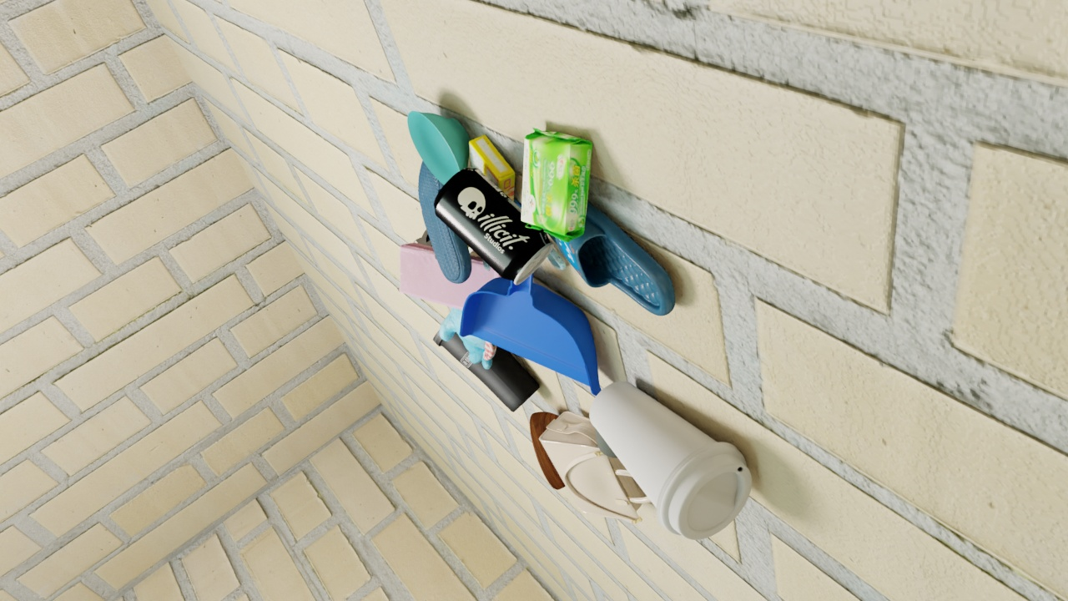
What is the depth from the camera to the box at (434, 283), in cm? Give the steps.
Opposite edges: (401, 245), (498, 277)
Real size across the line of sight ≈ 16.7 cm
Size in pixels = √((498 - 401)² + (277 - 245)²) = 102 px
Focal length ≈ 770 px
Depth = focal length × real size / size in pixels = 770 × 16.7 / 102 = 126.1 cm
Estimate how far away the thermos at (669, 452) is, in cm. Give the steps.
Opposite edges: (615, 382), (721, 530)
Real size across the line of sight ≈ 23.8 cm
Size in pixels = √((721 - 615)² + (530 - 382)²) = 182 px
Depth = focal length × real size / size in pixels = 770 × 23.8 / 182 = 100.7 cm
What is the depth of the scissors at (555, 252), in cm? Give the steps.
Opposite edges: (519, 202), (563, 270)
Real size across the line of sight ≈ 11.0 cm
Size in pixels = √((563 - 519)² + (270 - 202)²) = 81 px
Depth = focal length × real size / size in pixels = 770 × 11.0 / 81 = 104.6 cm
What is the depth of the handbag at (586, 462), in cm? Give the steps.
Opposite edges: (539, 412), (622, 519)
Real size across the line of sight ≈ 22.9 cm
Size in pixels = √((622 - 539)² + (519 - 412)²) = 135 px
Depth = focal length × real size / size in pixels = 770 × 22.9 / 135 = 130.6 cm
